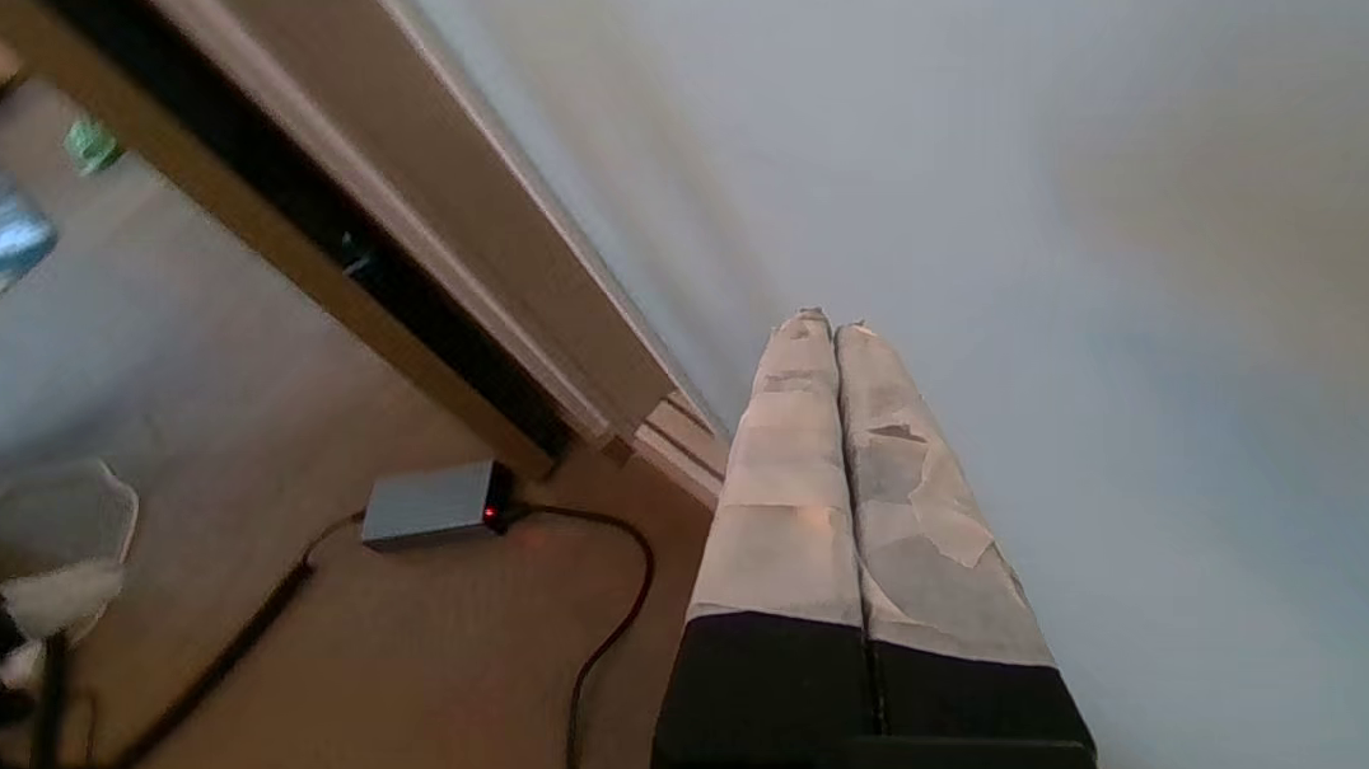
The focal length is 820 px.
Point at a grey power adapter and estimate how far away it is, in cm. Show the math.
Location: (435, 506)
Endpoints: (365, 518), (510, 495)
Apparent span = sqrt((510 - 365)**2 + (518 - 495)**2) = 147 px
Physical span ~ 22.1 cm
Distance = focal length * physical span / apparent span = 820 * 22.1 / 147 = 123.3 cm
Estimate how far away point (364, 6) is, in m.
0.695
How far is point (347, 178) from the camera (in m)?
0.820
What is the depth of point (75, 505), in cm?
154.4
